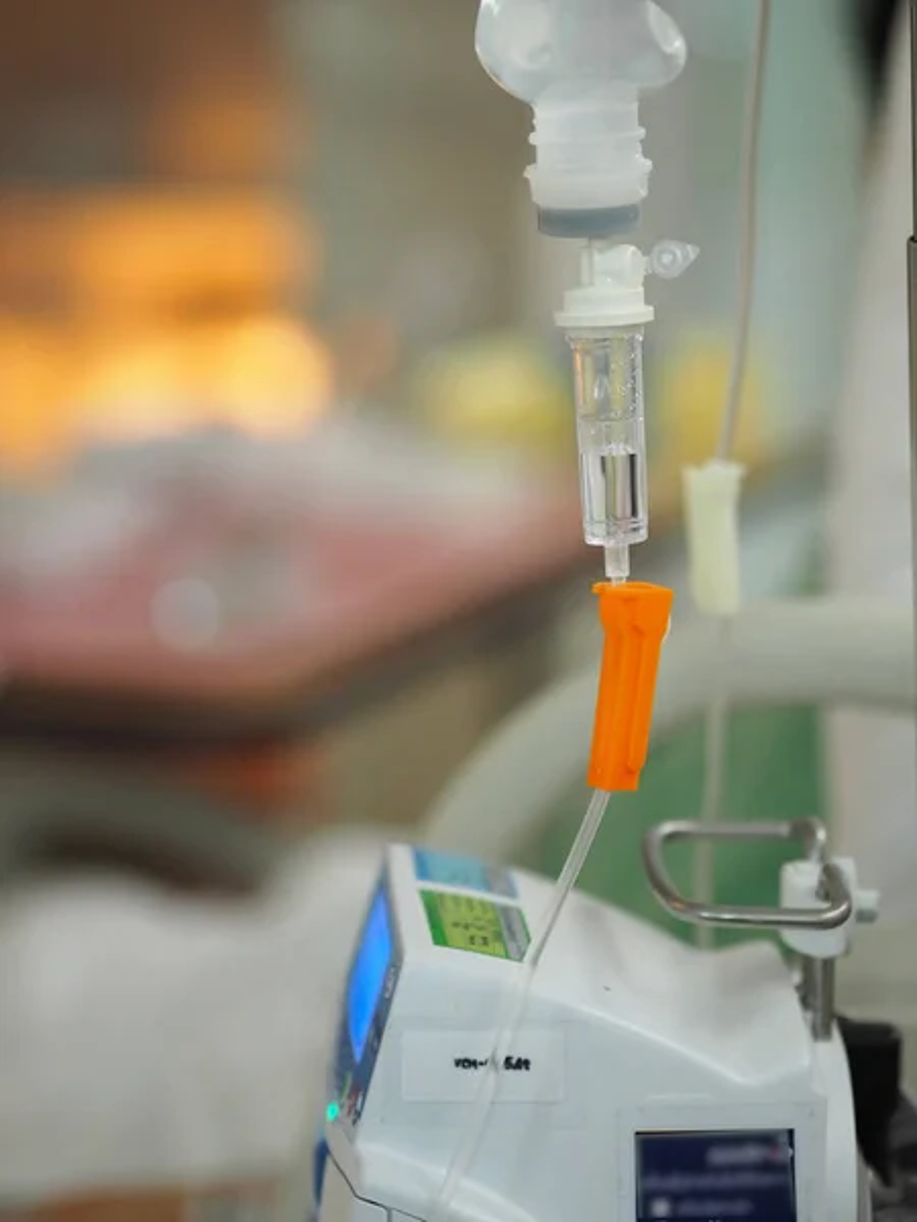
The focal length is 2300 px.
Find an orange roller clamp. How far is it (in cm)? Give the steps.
Pixel: (626, 681)
Edges: (614, 789), (638, 583)
Size in the image = √((638 - 614)² + (789 - 583)²) = 207 px
Actual size ≈ 5.6 cm
Distance = focal length · actual size / size in the image = 2300 · 5.6 / 207 = 62.2 cm
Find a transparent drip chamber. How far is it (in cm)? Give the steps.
Pixel: (612, 438)
Edges: (608, 330), (618, 575)
Size in the image = √((618 - 608)² + (575 - 330)²) = 245 px
Actual size ≈ 6.6 cm
Distance = focal length · actual size / size in the image = 2300 · 6.6 / 245 = 62.0 cm
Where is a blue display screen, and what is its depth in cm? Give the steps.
Pixel: (367, 976)
Edges: (355, 1064), (384, 893)
Size in the image = √((384 - 355)² + (1064 - 893)²) = 173 px
Actual size ≈ 5.1 cm
Distance = focal length · actual size / size in the image = 2300 · 5.1 / 173 = 67.8 cm
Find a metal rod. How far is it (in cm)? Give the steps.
Pixel: (740, 911)
Edges: (644, 860), (850, 897)
Size in the image = √((850 - 644)² + (897 - 860)²) = 209 px
Actual size ≈ 5.9 cm
Distance = focal length · actual size / size in the image = 2300 · 5.9 / 209 = 64.9 cm
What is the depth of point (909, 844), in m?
0.751
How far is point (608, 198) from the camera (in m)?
0.604
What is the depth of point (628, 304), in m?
0.609
